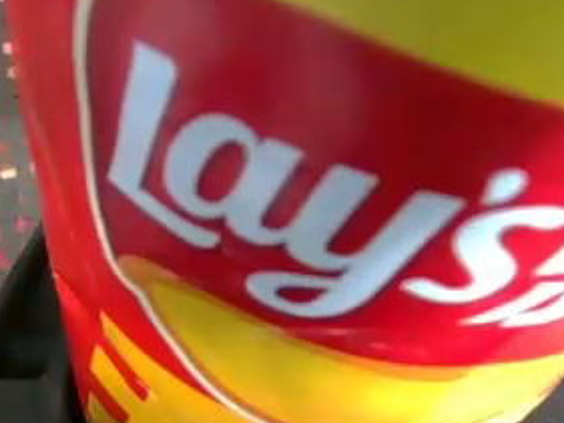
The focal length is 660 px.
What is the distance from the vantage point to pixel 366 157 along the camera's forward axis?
4.2 centimetres

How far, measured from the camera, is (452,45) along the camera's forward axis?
38 millimetres

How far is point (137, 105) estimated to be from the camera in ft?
0.150

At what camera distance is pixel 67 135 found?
5.2 cm

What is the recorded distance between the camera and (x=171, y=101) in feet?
0.146

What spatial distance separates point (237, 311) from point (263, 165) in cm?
1.6

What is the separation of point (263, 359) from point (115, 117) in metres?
0.026

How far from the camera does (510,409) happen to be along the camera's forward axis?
70 mm

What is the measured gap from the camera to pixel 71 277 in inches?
2.57

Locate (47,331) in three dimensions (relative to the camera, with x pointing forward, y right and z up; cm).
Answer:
(8.8, -3.2, -1.7)

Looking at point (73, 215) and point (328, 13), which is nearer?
point (328, 13)

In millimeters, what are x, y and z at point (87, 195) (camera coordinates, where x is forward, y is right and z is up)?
(55, -17, 1)

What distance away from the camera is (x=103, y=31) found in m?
0.043

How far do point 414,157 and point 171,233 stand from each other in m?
0.021

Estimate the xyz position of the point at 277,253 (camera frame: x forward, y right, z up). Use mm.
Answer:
(50, 0, -3)

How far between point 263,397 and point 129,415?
0.019m

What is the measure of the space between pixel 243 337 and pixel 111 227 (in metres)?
0.015

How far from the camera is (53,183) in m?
0.058

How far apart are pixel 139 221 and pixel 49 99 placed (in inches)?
0.48
